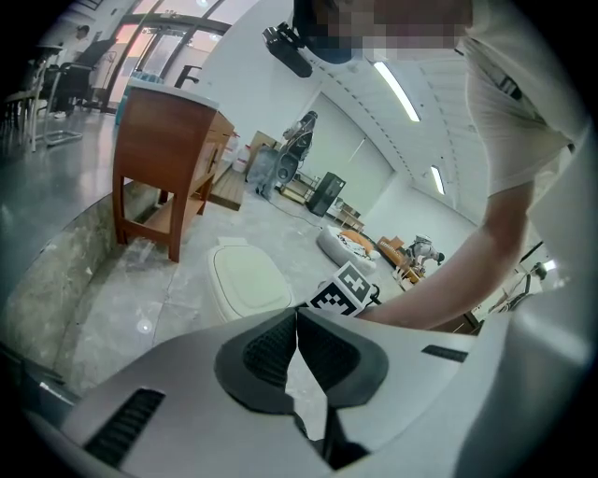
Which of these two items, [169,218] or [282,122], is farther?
[282,122]

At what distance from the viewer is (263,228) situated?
1510mm

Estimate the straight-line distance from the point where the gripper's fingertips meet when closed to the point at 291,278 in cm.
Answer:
103.2

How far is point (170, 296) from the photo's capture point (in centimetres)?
50.3

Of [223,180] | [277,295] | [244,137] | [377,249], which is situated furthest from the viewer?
[377,249]

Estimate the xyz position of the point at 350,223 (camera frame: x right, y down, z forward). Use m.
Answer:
(1.810, -0.612, 4.475)

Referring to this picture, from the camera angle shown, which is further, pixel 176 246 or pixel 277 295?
pixel 176 246

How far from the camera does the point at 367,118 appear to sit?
274.8cm

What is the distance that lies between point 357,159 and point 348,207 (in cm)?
155.2

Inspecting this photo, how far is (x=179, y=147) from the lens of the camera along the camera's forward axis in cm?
36.3

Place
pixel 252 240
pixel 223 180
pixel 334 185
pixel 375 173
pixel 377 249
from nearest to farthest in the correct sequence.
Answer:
pixel 252 240 → pixel 223 180 → pixel 334 185 → pixel 375 173 → pixel 377 249

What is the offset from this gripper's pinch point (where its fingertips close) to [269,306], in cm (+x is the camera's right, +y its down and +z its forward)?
(-7.5, 10.9, 22.3)

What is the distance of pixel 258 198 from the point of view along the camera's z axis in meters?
2.18

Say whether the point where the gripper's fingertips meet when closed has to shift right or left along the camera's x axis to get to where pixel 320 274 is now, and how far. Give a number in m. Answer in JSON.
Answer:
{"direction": "right", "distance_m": 0.230}

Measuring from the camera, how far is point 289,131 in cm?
187.6

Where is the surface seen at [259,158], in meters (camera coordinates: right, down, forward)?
(-0.688, -1.568, 2.363)

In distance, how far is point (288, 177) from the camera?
219.5cm

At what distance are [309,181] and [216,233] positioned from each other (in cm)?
306.4

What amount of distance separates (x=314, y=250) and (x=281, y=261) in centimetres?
65.6

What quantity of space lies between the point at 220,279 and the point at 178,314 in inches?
16.99

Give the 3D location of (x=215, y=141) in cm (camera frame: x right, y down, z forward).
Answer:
(-37.7, -47.1, 52.3)

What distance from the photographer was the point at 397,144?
304.9 centimetres

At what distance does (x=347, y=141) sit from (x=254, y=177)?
8.717 feet

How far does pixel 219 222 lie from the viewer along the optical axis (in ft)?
3.76

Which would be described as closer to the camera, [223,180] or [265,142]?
[223,180]

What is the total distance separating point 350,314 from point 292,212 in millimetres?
2502

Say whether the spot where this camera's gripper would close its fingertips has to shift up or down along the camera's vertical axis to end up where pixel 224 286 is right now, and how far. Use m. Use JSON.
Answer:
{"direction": "down", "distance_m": 0.053}
